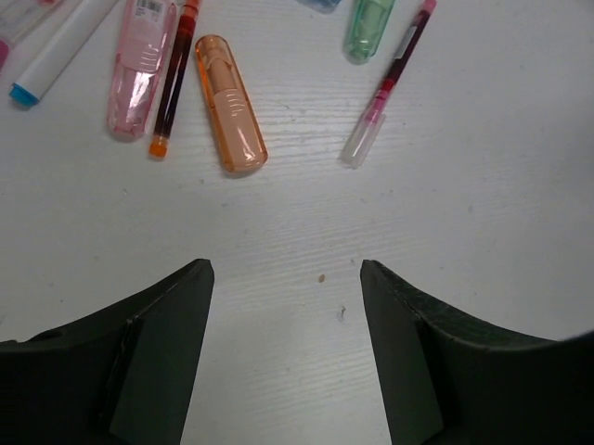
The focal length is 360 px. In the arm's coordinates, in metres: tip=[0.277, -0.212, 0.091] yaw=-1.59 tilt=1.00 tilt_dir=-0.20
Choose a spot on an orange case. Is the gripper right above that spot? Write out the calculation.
Orange case: at (232, 107)
Going straight down, the gripper lands at: (255, 264)
Gap right in the picture ≈ -0.016 m
Gap up in the picture ≈ 0.094 m
Picture right, in the arm's axes = (cos(yaw), sin(yaw)) = (cos(-1.59), sin(-1.59)) = (-0.019, -1.000)
Picture up, in the arm's axes = (-sin(yaw), cos(yaw)) = (1.000, -0.019)
Move = gap right * picture right + gap up * picture up = -0.016 * (-0.019, -1.000) + 0.094 * (1.000, -0.019) = (0.094, 0.014) m
New position = tip + move = (0.277, -0.212) + (0.094, 0.014) = (0.371, -0.198) m
Distance to move = sqrt(0.094^2 + 0.014^2) = 0.095 m
Lined up (within 0.02 m)? 0.095 >= 0.02, so no
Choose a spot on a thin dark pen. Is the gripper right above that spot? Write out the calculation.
Thin dark pen: at (174, 80)
Going straight down, the gripper lands at: (255, 264)
Gap right in the picture ≈ -0.050 m
Gap up in the picture ≈ 0.109 m
Picture right, in the arm's axes = (cos(yaw), sin(yaw)) = (cos(-1.59), sin(-1.59)) = (-0.019, -1.000)
Picture up, in the arm's axes = (-sin(yaw), cos(yaw)) = (1.000, -0.019)
Move = gap right * picture right + gap up * picture up = -0.050 * (-0.019, -1.000) + 0.109 * (1.000, -0.019) = (0.110, 0.048) m
New position = tip + move = (0.277, -0.212) + (0.110, 0.048) = (0.387, -0.164) m
Distance to move = sqrt(0.110^2 + 0.048^2) = 0.120 m
Lined up (within 0.02 m)? 0.120 >= 0.02, so no
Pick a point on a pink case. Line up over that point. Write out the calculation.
Pink case: at (139, 69)
Going straight down, the gripper lands at: (255, 264)
Gap right in the picture ≈ -0.068 m
Gap up in the picture ≈ 0.111 m
Picture right, in the arm's axes = (cos(yaw), sin(yaw)) = (cos(-1.59), sin(-1.59)) = (-0.019, -1.000)
Picture up, in the arm's axes = (-sin(yaw), cos(yaw)) = (1.000, -0.019)
Move = gap right * picture right + gap up * picture up = -0.068 * (-0.019, -1.000) + 0.111 * (1.000, -0.019) = (0.112, 0.066) m
New position = tip + move = (0.277, -0.212) + (0.112, 0.066) = (0.389, -0.146) m
Distance to move = sqrt(0.112^2 + 0.066^2) = 0.130 m
Already lined up (within 0.02 m)? 0.130 >= 0.02, so no
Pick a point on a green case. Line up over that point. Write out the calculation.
Green case: at (368, 28)
Going straight down, the gripper lands at: (255, 264)
Gap right in the picture ≈ 0.075 m
Gap up in the picture ≈ 0.159 m
Picture right, in the arm's axes = (cos(yaw), sin(yaw)) = (cos(-1.59), sin(-1.59)) = (-0.019, -1.000)
Picture up, in the arm's axes = (-sin(yaw), cos(yaw)) = (1.000, -0.019)
Move = gap right * picture right + gap up * picture up = 0.075 * (-0.019, -1.000) + 0.159 * (1.000, -0.019) = (0.158, -0.078) m
New position = tip + move = (0.277, -0.212) + (0.158, -0.078) = (0.435, -0.290) m
Distance to move = sqrt(0.158^2 + (-0.078)^2) = 0.176 m
Already lined up (within 0.02 m)? 0.176 >= 0.02, so no
